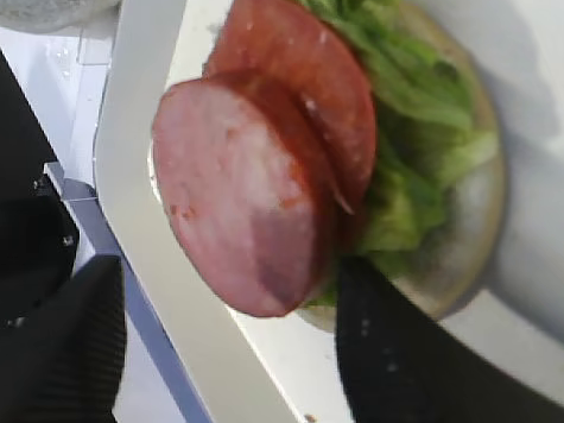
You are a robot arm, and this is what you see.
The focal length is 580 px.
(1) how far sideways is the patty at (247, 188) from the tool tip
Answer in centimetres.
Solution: Right 0.4 cm.
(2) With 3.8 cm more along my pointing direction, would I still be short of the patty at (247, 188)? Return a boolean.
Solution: False
